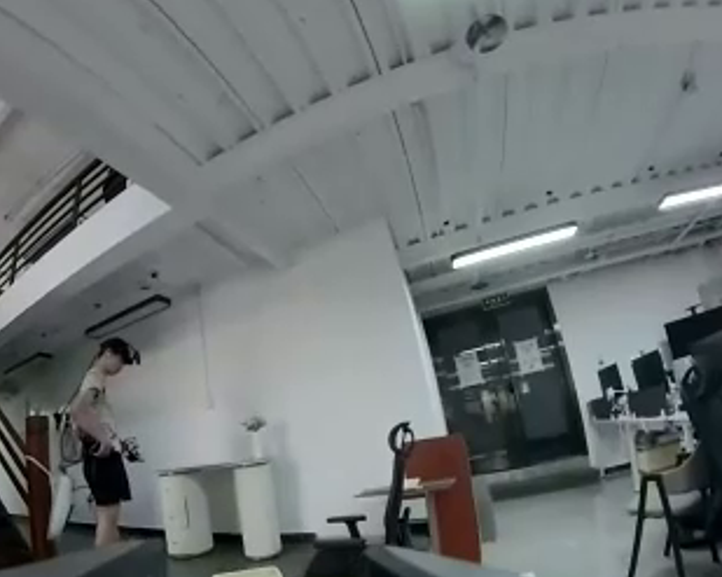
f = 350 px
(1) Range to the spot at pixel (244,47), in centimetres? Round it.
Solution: 157
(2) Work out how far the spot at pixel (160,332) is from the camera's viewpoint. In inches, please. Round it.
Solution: 131
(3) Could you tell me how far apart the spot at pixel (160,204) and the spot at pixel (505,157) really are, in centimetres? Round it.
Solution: 256
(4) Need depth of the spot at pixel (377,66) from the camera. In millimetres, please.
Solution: 1887
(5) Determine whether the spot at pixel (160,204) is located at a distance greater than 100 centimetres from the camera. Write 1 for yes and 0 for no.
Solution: 1
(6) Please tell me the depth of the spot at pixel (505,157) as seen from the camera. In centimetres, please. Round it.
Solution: 283
